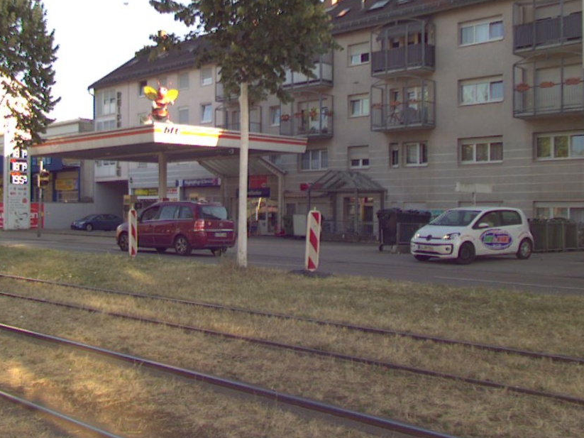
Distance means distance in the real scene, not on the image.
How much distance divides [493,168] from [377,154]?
6697 millimetres

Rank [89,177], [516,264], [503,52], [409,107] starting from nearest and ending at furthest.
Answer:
[516,264]
[503,52]
[409,107]
[89,177]

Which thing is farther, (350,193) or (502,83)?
(350,193)

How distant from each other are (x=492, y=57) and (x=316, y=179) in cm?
1223

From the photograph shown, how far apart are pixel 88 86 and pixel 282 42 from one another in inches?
1959

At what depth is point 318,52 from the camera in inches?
507

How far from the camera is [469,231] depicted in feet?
63.5

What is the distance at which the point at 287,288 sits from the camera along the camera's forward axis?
37.3 feet

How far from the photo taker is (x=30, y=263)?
618 inches

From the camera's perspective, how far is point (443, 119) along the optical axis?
38.1m

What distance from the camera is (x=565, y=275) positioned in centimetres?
1696

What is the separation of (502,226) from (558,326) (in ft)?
39.1

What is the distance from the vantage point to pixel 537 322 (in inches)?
342

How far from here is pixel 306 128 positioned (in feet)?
141

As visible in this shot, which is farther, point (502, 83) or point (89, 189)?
point (89, 189)

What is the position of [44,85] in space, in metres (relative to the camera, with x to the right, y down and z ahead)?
(-6.90, -3.61, 18.91)

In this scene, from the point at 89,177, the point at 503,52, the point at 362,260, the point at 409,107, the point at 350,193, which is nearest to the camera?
the point at 362,260

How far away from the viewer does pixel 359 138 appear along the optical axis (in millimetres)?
41484

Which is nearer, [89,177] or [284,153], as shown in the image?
[284,153]

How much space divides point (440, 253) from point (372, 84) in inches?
900

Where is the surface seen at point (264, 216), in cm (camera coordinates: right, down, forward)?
(-191, -17, 4668)

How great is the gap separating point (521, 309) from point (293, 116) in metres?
34.1

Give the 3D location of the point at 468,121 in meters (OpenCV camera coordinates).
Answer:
(8.76, -4.83, 37.27)
